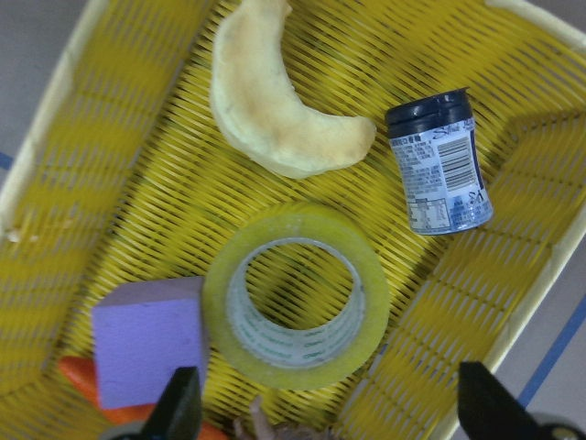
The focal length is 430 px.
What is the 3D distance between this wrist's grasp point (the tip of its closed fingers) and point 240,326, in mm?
108

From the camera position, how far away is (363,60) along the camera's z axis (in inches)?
10.65

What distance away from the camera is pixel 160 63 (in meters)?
0.261

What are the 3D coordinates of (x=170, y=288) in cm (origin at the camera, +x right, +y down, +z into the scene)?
(-7.7, 4.2, 26.6)

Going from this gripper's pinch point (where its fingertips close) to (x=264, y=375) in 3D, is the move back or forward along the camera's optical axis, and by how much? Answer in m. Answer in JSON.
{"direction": "forward", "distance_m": 0.094}

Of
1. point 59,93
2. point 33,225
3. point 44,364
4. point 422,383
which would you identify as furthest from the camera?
point 44,364

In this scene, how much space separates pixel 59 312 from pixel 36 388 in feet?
0.192

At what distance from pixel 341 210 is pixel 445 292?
0.087 meters

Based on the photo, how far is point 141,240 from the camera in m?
0.294

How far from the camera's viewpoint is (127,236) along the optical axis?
29.3 centimetres

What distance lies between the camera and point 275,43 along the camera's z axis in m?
0.240

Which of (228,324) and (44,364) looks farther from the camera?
(44,364)

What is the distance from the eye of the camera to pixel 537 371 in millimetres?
309

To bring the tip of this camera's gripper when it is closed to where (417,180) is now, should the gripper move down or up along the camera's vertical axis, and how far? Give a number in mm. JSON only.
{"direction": "up", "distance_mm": 82}

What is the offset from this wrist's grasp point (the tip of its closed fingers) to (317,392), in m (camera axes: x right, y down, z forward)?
(0.005, 0.068, 0.152)

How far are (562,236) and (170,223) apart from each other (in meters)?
0.237

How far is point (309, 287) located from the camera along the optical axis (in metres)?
0.298

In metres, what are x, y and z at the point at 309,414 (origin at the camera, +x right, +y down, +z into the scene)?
(0.011, 0.143, 0.315)

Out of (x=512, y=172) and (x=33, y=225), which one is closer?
(x=33, y=225)

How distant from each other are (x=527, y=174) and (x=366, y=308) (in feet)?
0.424

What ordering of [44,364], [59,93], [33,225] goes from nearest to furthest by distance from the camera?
[59,93] → [33,225] → [44,364]

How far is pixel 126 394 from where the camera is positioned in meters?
0.241

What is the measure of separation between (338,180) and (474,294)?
11.2cm

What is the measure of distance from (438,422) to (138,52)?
0.895ft

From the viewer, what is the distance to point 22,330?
0.273 meters

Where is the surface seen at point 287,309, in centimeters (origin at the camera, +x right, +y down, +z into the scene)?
(-0.5, 6.2, 30.3)
